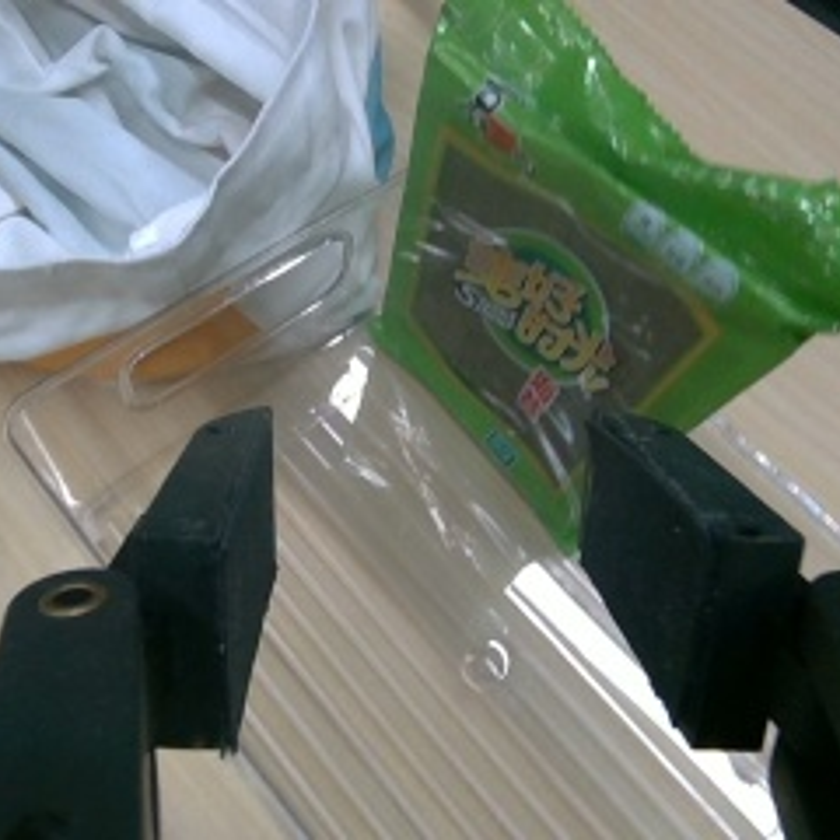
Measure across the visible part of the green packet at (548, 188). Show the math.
Actual span ≈ 10.6 cm
Endpoints: (430, 56), (731, 392)
Span in the image = √((731 − 430)² + (392 − 56)²) = 451 px
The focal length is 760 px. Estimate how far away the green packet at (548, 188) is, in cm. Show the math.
Depth = focal length × actual span / span in the image = 760 × 10.6 / 451 = 17.9 cm
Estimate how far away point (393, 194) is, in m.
0.338
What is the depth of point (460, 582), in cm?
26.4
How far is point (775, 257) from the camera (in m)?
0.151
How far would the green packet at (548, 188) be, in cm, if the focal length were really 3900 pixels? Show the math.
Depth = focal length × actual span / span in the image = 3900 × 10.6 / 451 = 91.7 cm
